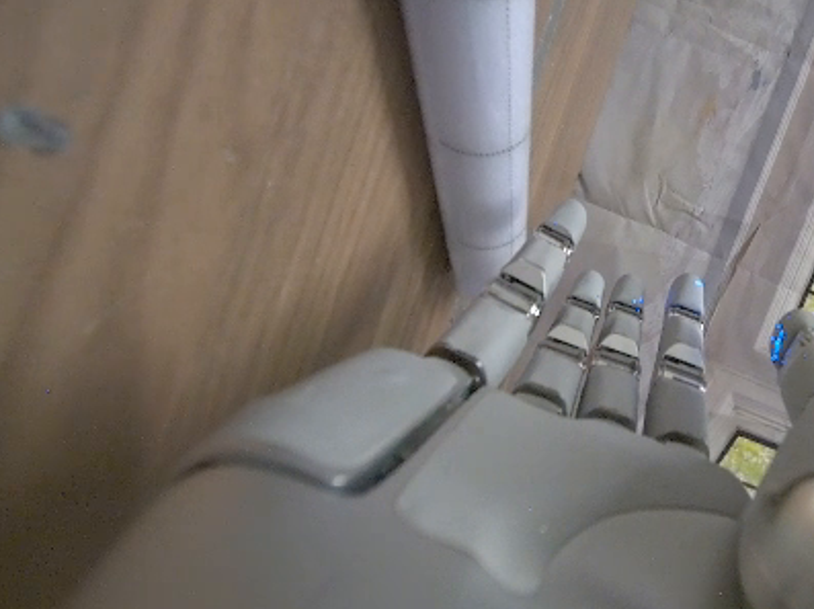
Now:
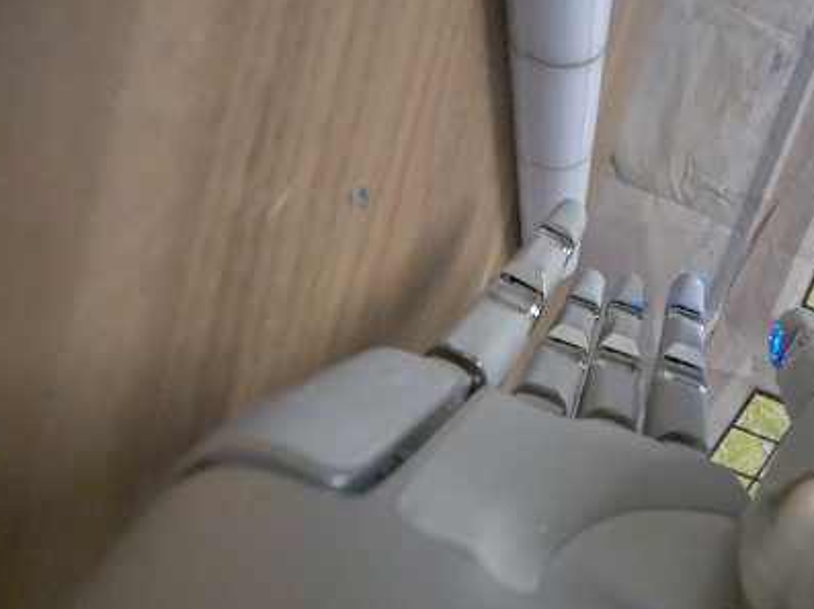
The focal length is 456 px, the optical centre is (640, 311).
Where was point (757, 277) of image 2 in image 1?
[738, 307]
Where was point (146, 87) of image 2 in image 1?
out of view
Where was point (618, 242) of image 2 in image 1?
[586, 268]
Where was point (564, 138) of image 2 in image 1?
[487, 110]
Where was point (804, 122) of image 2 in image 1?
[786, 141]
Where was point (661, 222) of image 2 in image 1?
[633, 246]
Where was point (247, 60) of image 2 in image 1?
out of view
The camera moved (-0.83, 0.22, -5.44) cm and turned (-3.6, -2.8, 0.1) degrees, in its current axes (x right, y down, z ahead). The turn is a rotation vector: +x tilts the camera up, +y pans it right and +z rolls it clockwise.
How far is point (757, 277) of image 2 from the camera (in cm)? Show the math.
Same point in image 1: (738, 307)
Lens distortion: small
Without the rotation = (738, 307) rotated by (3.6, 2.8, -0.1) degrees = (762, 278)
Disparity in x = 762 - 757 = 5 px, too small to triangulate
Depth by eye: about 57.4 cm
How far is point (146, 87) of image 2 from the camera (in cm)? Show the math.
Same point in image 1: out of view, so can't triangulate
Depth by eye: about 6.4 cm
